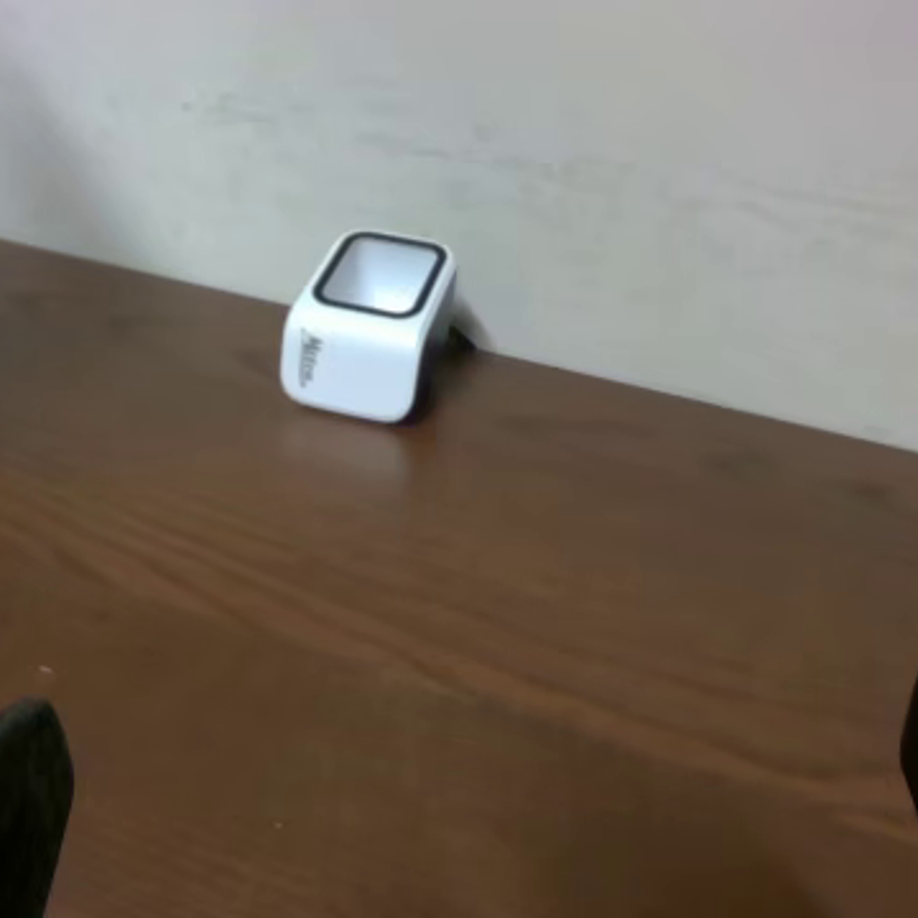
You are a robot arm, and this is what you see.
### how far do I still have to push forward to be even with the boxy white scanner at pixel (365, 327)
40.6 centimeters

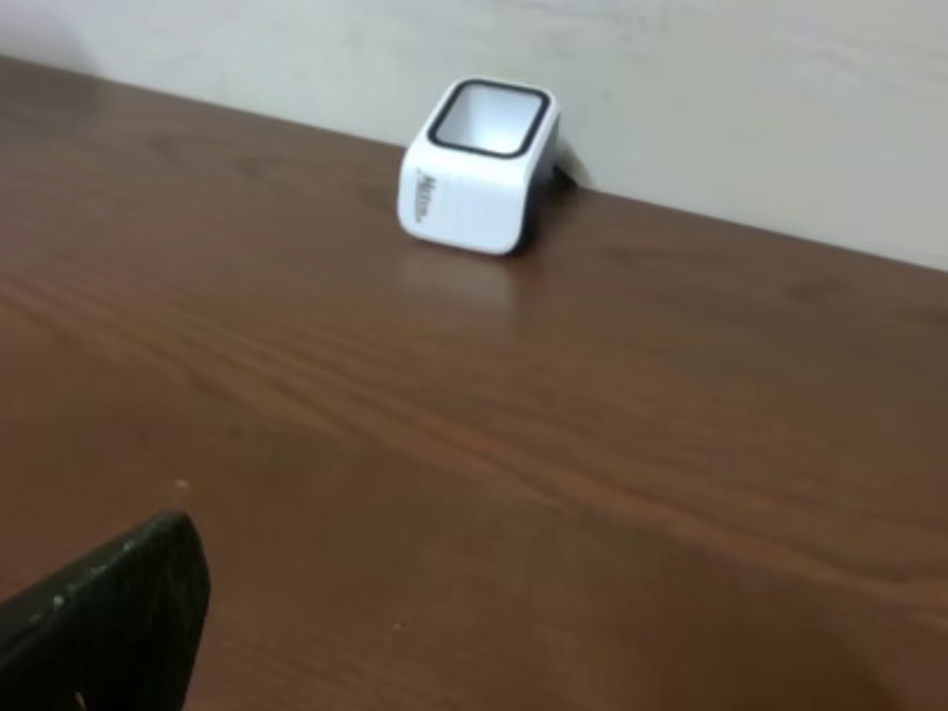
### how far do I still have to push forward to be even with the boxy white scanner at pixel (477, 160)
40.9 centimeters

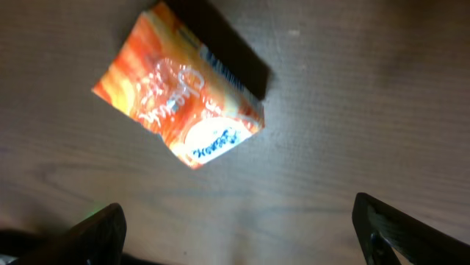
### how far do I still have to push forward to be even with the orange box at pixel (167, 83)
3.2 centimeters

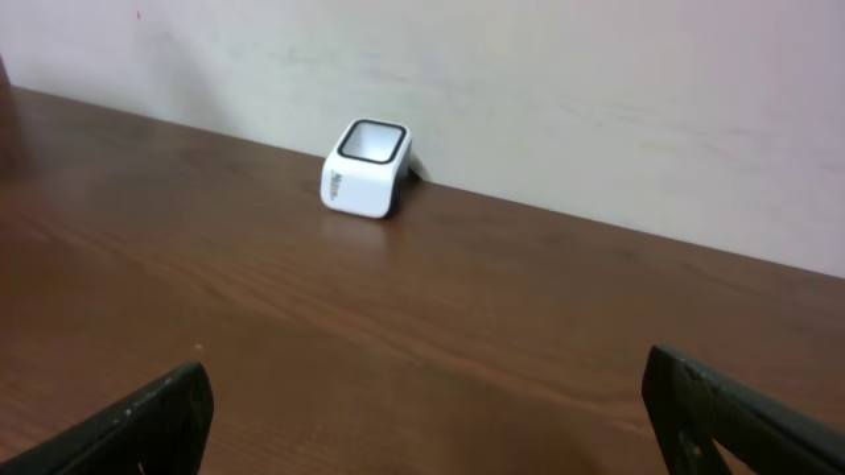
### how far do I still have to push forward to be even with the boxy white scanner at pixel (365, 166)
40.8 centimeters

